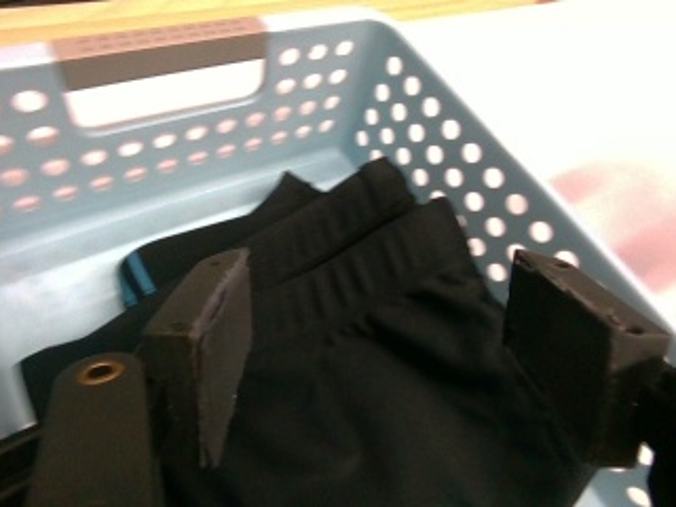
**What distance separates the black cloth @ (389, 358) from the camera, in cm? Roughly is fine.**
20

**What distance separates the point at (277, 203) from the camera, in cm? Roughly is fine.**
23

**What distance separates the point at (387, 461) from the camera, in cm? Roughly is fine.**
18

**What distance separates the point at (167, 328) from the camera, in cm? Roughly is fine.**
7

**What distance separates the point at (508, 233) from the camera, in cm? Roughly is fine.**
20

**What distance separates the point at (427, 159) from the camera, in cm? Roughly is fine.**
22

